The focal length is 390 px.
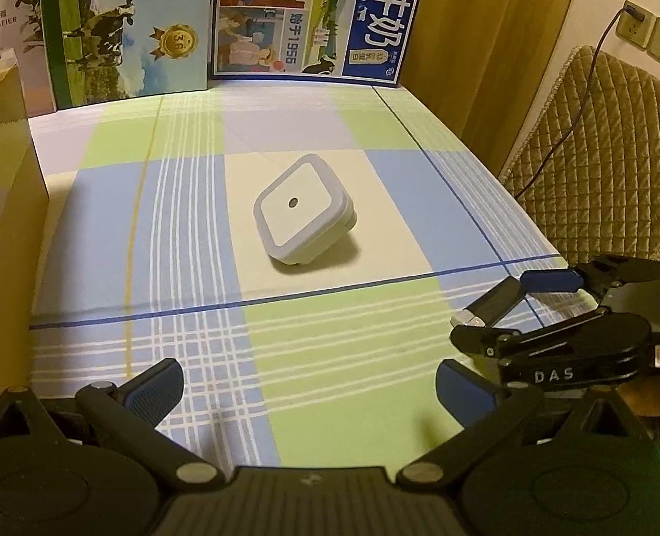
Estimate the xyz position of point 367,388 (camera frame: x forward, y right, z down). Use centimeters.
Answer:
(21.8, 2.2, 7.0)

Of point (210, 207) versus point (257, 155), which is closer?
point (210, 207)

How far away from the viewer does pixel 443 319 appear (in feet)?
0.861

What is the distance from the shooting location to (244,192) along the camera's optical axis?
31.5cm

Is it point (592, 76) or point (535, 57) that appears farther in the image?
point (535, 57)

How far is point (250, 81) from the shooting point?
47.6cm

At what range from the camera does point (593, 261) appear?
0.249m

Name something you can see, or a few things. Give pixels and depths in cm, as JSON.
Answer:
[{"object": "white square plug-in night light", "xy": [304, 217], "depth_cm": 24.7}]

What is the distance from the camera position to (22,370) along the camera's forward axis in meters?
0.166

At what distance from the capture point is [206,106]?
0.411 meters

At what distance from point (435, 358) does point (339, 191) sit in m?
0.124

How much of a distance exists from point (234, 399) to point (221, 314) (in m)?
0.058

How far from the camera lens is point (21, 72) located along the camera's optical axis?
0.304m

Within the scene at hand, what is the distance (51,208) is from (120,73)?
214 millimetres

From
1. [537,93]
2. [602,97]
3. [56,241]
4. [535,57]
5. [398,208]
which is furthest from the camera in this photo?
[537,93]

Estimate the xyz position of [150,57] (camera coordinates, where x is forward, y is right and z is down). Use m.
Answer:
(0.375, -0.211, -0.252)

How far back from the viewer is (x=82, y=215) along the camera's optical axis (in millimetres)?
265

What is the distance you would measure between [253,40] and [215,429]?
46.2 cm
